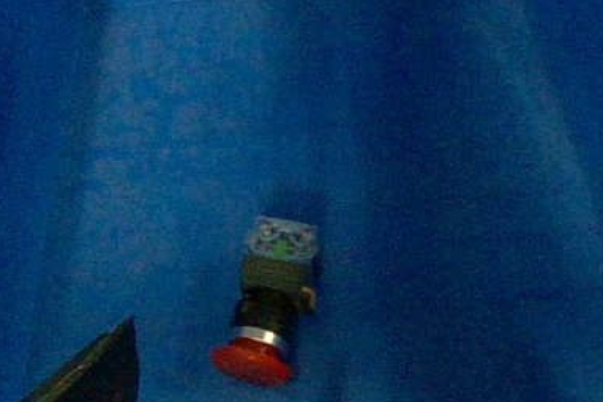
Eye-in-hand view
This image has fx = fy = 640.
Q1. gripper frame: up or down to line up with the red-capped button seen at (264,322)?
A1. down

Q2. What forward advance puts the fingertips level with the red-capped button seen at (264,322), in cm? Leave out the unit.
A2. 15.1

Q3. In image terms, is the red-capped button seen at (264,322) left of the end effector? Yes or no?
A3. Yes.

